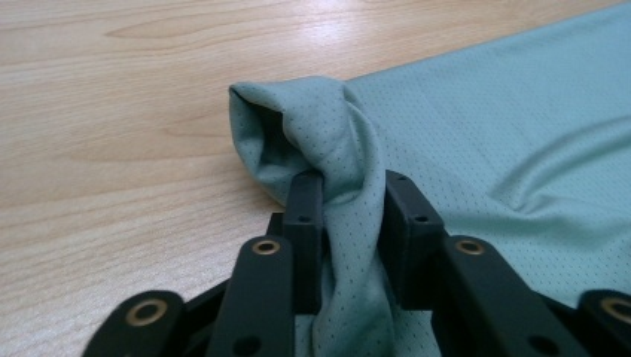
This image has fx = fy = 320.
Checking: how far is the surface at <407, 305> from the fabric near <313, 127>? A rough figure will do.
5 cm
Distance of the fabric near <313, 127> from the lens? A rough figure will do.
9 cm
Which object lies further away from the lens, the surface at <377, 295> or the surface at <476, 214>?
the surface at <476, 214>
Find the distance between the surface at <377, 250> and the camera. A rough figure will do.
9 cm
How far away does the surface at <295, 210> sit from the point where this was shot? A rough figure will do.
7 cm
What's the camera's distance to the surface at <73, 311>? A rough figure will do.
9 cm
Between the surface at <73, 311> and the surface at <377, 250>, what's the distance? A rough figure will do.
8 cm
